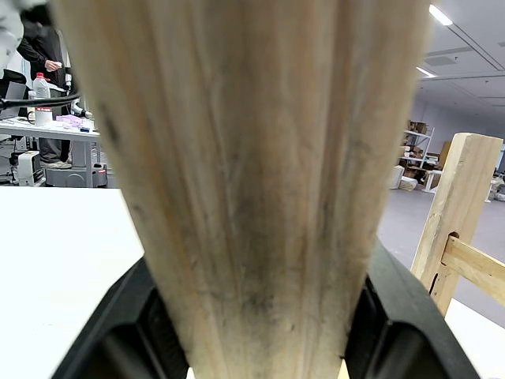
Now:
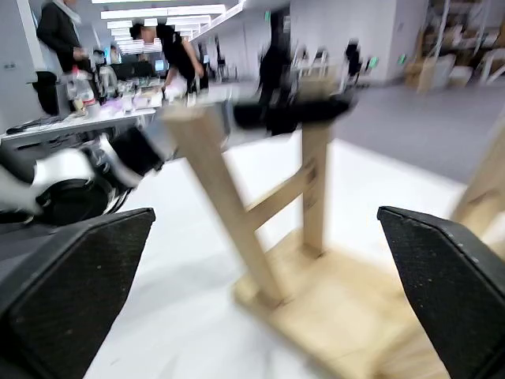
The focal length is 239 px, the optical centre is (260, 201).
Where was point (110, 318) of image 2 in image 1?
on the gripper
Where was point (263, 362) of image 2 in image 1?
out of view
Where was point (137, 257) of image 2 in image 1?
on the gripper
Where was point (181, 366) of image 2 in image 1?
out of view
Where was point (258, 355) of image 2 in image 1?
out of view
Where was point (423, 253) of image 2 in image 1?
on the gripper
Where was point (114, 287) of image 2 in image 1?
on the gripper
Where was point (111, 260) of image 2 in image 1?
on the gripper
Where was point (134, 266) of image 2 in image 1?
on the gripper
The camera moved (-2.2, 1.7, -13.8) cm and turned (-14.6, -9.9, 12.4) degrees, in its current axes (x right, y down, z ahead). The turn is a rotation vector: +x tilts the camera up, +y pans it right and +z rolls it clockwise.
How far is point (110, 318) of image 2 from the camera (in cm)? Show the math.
In image 1: it moves with the camera, so can't triangulate
Estimated depth ≈ 7.4 cm
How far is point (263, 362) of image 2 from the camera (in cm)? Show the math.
In image 1: out of view, so can't triangulate
Estimated depth ≈ 24.9 cm
